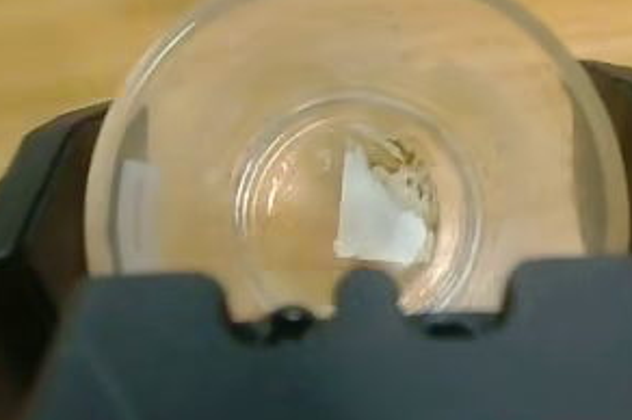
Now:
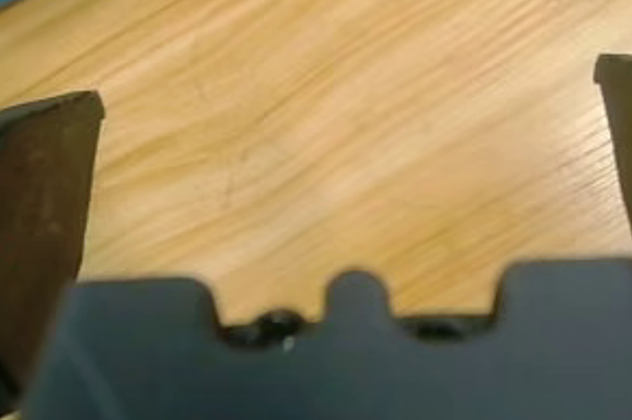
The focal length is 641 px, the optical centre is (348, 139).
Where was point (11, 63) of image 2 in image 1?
[133, 27]
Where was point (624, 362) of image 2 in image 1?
on the gripper
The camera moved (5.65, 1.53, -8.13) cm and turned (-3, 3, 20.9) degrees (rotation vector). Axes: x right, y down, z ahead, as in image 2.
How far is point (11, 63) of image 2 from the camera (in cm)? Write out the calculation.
Same point in image 1: (133, 27)
Lens distortion: small
Corrected for the turn = (133, 27) rotated by (3, -3, -20.9) degrees = (61, 83)
Shift in x = 61 - 11 = 50 px
Pixels from centre = 61 - 348 = -287 px
Depth = (focal length * move right - pixels from centre * move ahead) / shift = (641 * 5.65 - (-287) * (-8.13)) / 50 = (3621.65 - 2333.31) / 50 = 1288.34 / 50 = 25.8 cm
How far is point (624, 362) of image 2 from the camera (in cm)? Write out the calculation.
Same point in image 1: it moves with the camera, so can't triangulate
Estimated depth: about 5.0 cm
